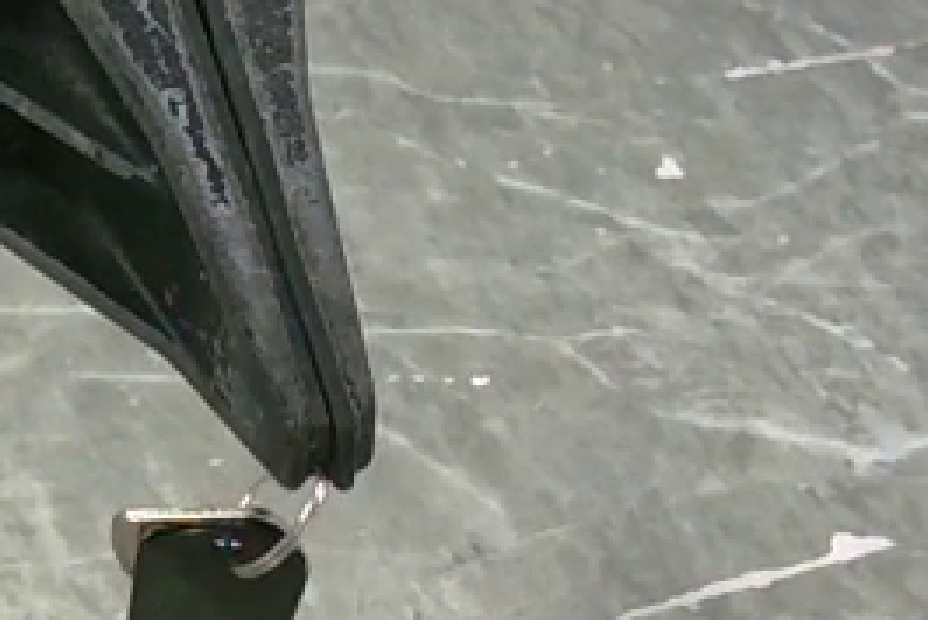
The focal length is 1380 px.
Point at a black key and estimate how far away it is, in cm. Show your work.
Pixel: (190, 597)
Edges: (130, 611), (307, 583)
Span in pixels = sqrt((307 - 130)^2 + (611 - 583)^2) = 179 px
True span ≈ 2.3 cm
Distance = focal length * true span / span in pixels = 1380 * 2.3 / 179 = 17.7 cm
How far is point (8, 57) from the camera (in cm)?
18.0
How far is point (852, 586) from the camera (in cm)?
44.3
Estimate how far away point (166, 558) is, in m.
0.173
